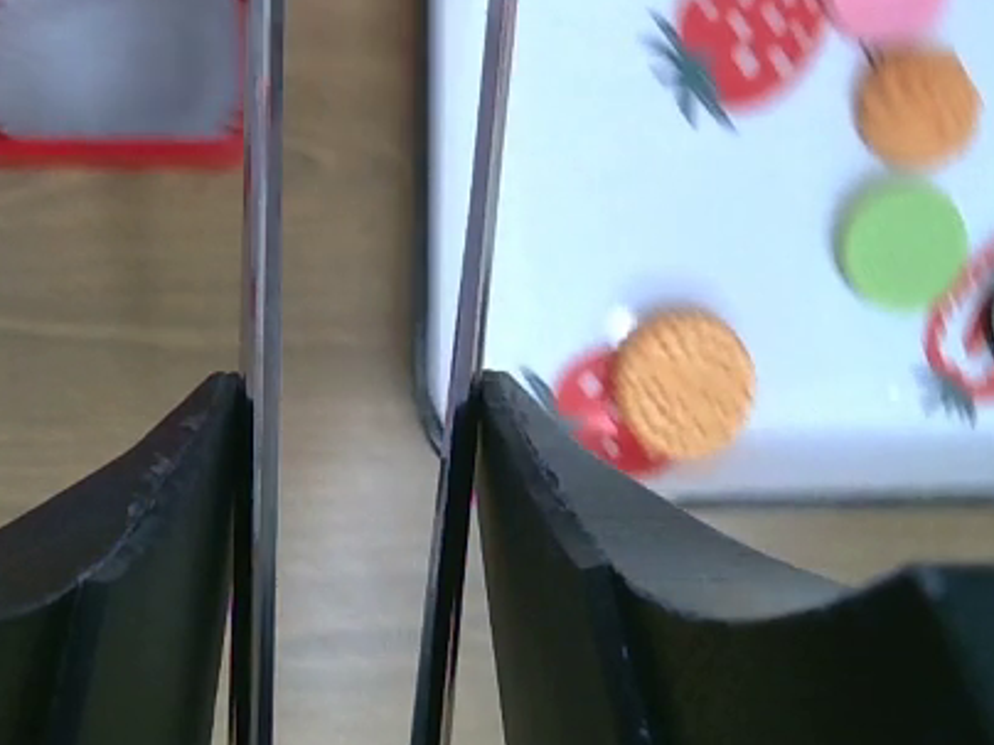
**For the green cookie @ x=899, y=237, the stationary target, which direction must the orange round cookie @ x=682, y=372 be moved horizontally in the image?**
right

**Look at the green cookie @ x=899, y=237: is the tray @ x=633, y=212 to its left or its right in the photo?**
left

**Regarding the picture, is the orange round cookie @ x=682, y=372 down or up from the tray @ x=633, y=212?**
down

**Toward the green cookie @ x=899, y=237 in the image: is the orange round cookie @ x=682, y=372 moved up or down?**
up

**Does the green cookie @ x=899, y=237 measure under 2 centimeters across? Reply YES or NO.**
NO

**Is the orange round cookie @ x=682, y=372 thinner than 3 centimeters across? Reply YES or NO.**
NO

